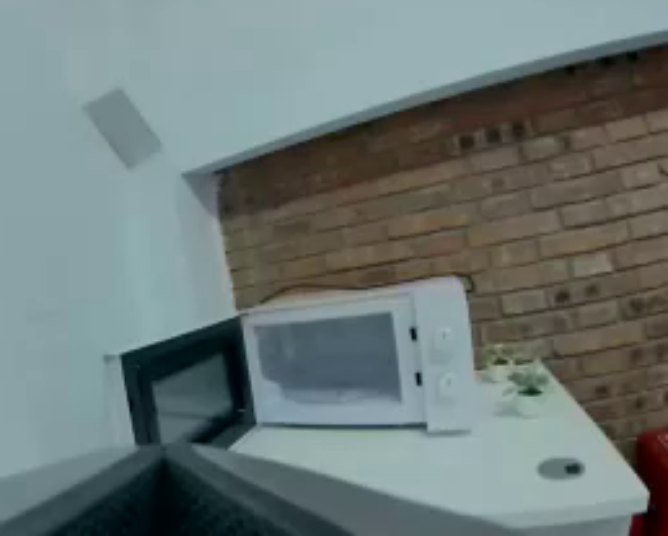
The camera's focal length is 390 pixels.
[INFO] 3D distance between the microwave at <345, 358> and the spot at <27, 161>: 0.908 meters
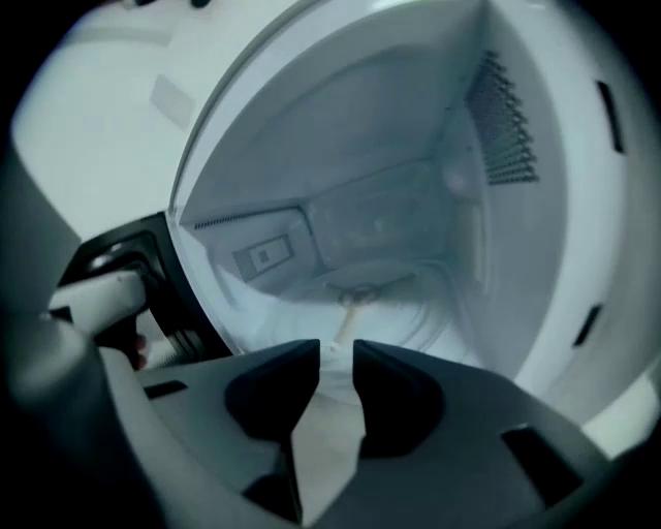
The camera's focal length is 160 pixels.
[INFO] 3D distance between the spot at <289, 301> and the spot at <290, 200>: 0.186 meters
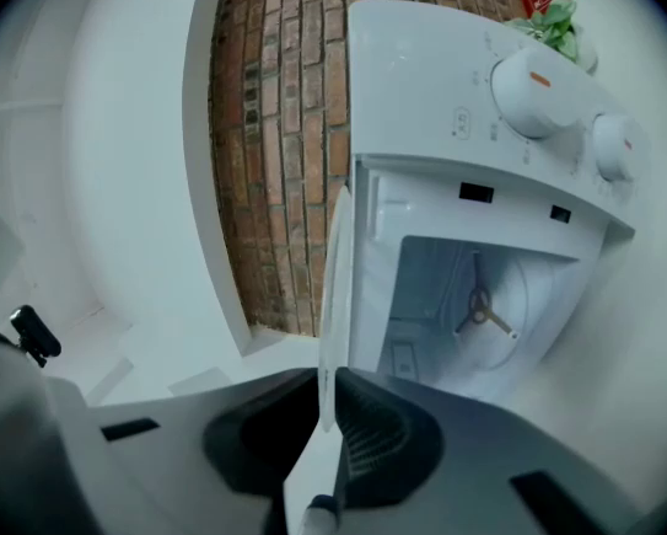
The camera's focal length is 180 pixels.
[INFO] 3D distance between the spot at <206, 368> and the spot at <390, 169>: 0.783 meters
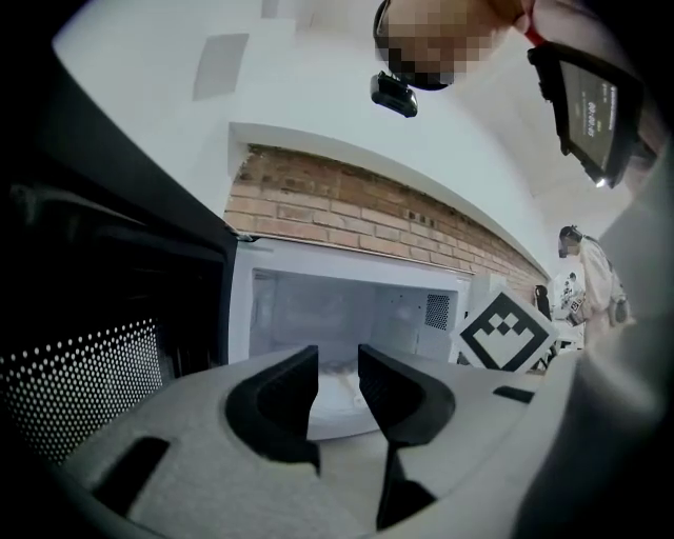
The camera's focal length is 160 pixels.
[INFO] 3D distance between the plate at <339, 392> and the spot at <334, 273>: 0.200 meters
